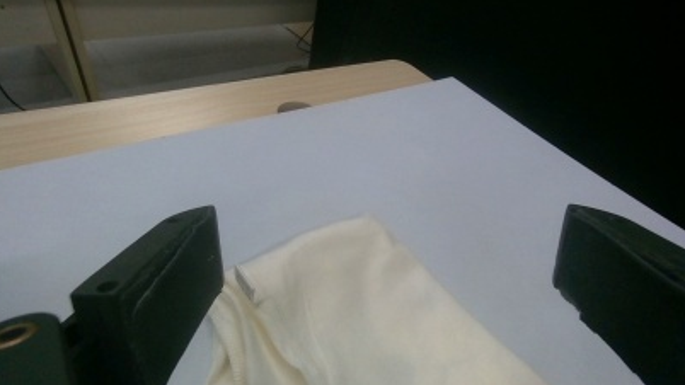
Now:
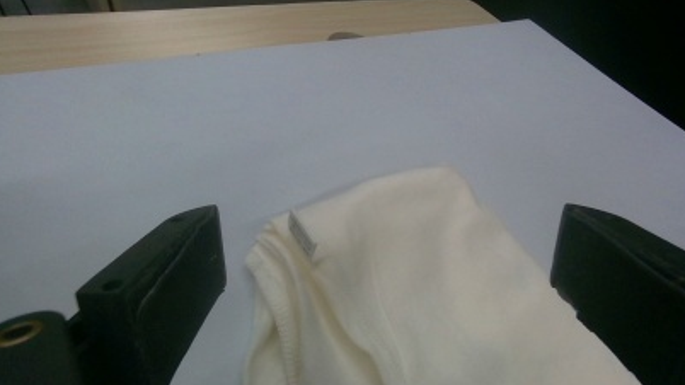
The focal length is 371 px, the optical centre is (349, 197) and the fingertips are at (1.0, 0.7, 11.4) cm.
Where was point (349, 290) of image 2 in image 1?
[285, 323]
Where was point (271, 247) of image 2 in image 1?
[224, 295]
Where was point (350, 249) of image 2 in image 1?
[285, 291]
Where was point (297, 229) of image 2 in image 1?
[240, 279]
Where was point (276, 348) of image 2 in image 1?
[229, 374]
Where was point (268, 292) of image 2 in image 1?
[222, 330]
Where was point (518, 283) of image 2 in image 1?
[427, 305]
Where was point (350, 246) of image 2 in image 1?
[285, 288]
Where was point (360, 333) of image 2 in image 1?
[293, 355]
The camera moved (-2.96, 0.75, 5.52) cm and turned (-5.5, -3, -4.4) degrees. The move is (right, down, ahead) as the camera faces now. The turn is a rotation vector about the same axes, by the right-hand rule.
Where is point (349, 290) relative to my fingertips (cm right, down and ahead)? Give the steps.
Match in image 1: (285, 323)
Lens distortion: small
Without the rotation = (285, 323) rotated by (5.5, 3, 4.4) degrees = (298, 279)
Shift in x = 298 - 349 = -51 px
Pixels from centre = 298 - 349 = -51 px
Depth = (focal length * move right - pixels from centre * move ahead) / shift = (371 * (-2.96) - (-51) * 5.52) / (-51) = (-1098.16 - (-281.52)) / (-51) = -816.64 / (-51) = 16.0 cm
Right of the camera = (x - centre x) * depth / focal length = (349 - 349) * 16.0 / 371 = 0.0 cm
Down from the camera = (y - centre y) * depth / focal length = (290 - 197) * 16.0 / 371 = 4.0 cm
From the fingertips = (right, down, depth) - fingertips = (0.0, 4.0, 16.0) - (1.0, 0.7, 11.4) = (-1.0, 3.3, 4.6) cm
Would closing now pinch that exact spot? no
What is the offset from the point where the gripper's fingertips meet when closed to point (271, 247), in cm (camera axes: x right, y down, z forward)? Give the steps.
Match in image 1: (224, 295)
Lens distortion: small
Without the rotation = (224, 295) rotated by (5.5, 3, 4.4) degrees = (242, 248)
Shift in x = 242 - 271 = -29 px
Pixels from centre = 242 - 349 = -107 px
Depth = (focal length * move right - pixels from centre * move ahead) / shift = (371 * (-2.96) - (-107) * 5.52) / (-29) = (-1098.16 - (-590.64)) / (-29) = -507.52 / (-29) = 17.5 cm
Right of the camera = (x - centre x) * depth / focal length = (271 - 349) * 17.5 / 371 = -3.7 cm
Down from the camera = (y - centre y) * depth / focal length = (247 - 197) * 17.5 / 371 = 2.4 cm
From the fingertips = (right, down, depth) - fingertips = (-3.7, 2.4, 17.5) - (1.0, 0.7, 11.4) = (-4.7, 1.7, 6.1) cm
Would closing now pinch that exact spot? no
